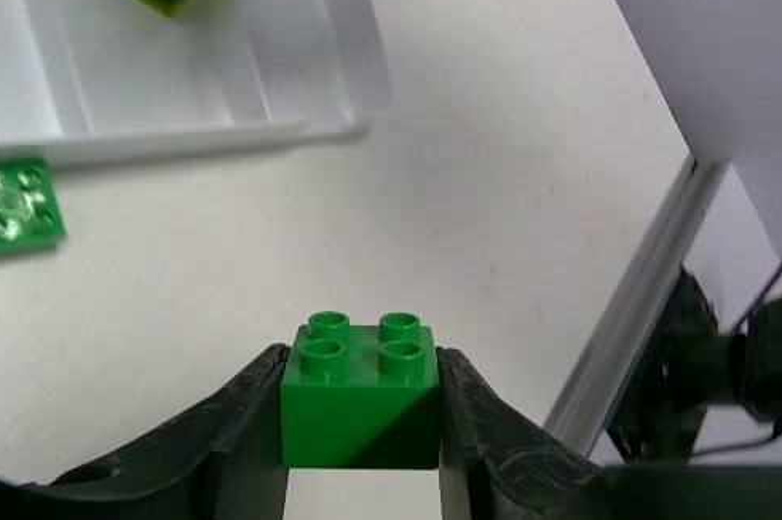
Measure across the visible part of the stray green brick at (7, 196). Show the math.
Real size ≈ 3.3 cm
Opposite edges: (1, 163), (17, 252)
Size in the image = √((17 − 1)² + (252 − 163)²) = 90 px
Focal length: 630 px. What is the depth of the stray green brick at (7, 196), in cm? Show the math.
Depth = focal length × real size / size in the image = 630 × 3.3 / 90 = 23.1 cm
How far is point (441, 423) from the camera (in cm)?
12.3
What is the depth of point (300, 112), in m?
0.338
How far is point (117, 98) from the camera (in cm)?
27.5
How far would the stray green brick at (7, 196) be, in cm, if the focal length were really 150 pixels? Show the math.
Depth = focal length × real size / size in the image = 150 × 3.3 / 90 = 5.5 cm
